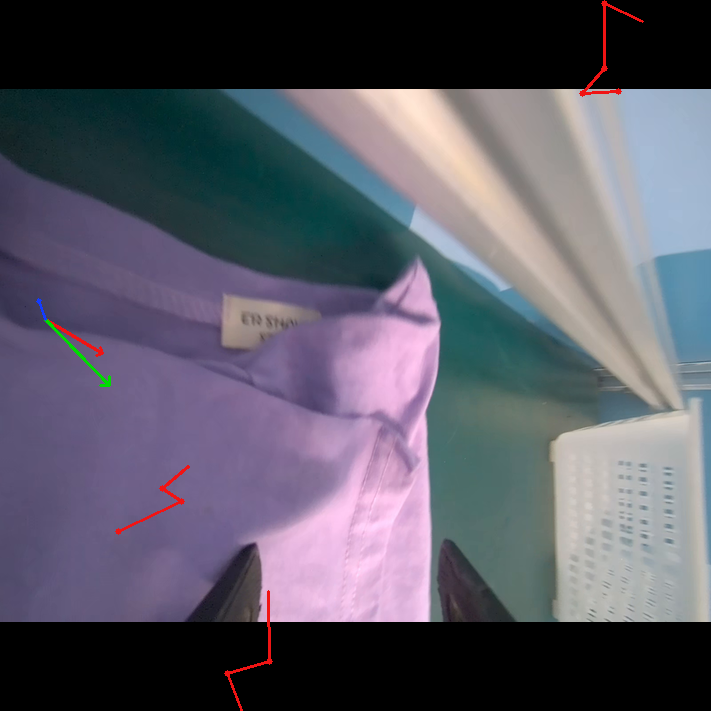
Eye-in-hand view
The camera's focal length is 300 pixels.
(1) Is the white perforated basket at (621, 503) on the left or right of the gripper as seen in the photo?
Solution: Right, I think.
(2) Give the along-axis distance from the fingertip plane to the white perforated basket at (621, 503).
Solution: Close to 12.1 cm.
